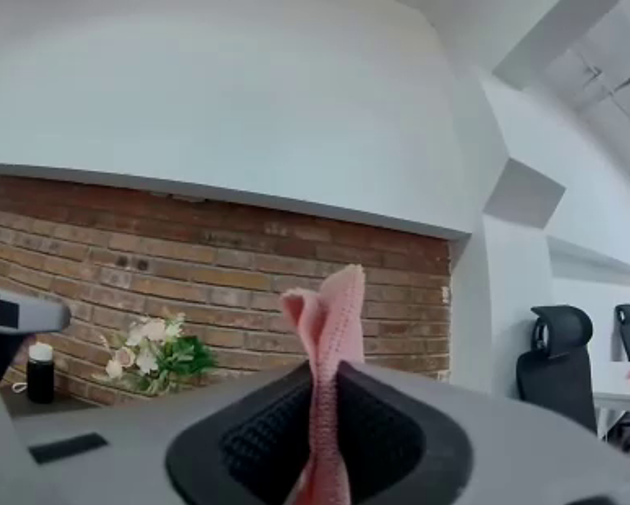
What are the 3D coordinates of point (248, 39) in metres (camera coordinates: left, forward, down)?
(0.278, 0.773, -0.849)

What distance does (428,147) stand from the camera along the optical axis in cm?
82.0

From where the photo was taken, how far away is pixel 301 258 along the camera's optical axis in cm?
77.2

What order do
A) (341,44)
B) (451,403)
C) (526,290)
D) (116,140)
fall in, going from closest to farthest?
(451,403), (116,140), (526,290), (341,44)

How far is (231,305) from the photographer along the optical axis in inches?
27.38

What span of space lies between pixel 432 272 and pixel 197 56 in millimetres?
1204

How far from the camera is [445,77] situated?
0.979 metres

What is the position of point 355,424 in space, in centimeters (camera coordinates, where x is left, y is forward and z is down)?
(-1.5, 8.5, 6.8)

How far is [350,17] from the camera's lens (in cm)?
95.9

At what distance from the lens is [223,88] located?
697 millimetres

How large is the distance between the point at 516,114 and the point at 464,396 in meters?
1.154

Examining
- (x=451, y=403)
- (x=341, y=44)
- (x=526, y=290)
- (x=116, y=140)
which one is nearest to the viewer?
(x=451, y=403)

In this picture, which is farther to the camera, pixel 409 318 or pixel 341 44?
pixel 341 44

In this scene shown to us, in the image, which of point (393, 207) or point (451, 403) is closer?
point (451, 403)

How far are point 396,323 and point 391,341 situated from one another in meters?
0.062

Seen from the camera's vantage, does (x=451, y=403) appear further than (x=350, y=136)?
No

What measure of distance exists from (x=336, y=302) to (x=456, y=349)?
88.7 centimetres

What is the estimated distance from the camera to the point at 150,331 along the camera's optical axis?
42.7 centimetres

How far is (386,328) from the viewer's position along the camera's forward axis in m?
0.777

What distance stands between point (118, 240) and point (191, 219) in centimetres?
24.9

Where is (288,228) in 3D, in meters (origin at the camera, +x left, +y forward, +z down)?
(0.084, 0.784, -0.076)

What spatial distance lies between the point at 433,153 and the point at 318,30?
30.63 inches

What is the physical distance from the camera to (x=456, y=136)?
87.2 cm
